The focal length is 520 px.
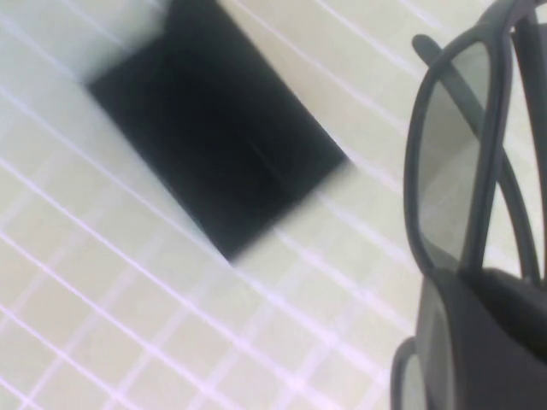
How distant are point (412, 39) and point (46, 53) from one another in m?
0.269

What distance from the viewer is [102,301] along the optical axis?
1.208 feet

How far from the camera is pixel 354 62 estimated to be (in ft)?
1.231

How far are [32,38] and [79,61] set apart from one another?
4.3 centimetres

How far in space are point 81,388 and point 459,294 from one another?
335 millimetres

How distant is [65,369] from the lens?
1.204ft

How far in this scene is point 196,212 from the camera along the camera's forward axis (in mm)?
344

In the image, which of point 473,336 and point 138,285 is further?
point 138,285

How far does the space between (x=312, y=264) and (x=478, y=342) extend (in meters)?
0.303

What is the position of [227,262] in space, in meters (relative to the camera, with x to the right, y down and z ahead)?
(-0.032, 0.034, 0.375)

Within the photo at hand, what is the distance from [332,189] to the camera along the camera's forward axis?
1.235ft

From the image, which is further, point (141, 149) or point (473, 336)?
point (141, 149)

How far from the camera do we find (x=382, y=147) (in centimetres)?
37.0

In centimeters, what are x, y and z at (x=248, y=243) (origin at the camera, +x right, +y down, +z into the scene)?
(-1.6, 1.8, 34.2)

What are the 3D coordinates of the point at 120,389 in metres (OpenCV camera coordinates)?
(-0.106, 0.122, 0.367)

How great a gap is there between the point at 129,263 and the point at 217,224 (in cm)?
7.6

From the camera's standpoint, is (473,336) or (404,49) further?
(404,49)

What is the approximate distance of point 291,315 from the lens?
37.2 cm

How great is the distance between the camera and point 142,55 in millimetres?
359

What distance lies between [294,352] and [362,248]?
89 millimetres

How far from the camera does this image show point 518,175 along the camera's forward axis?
367 mm
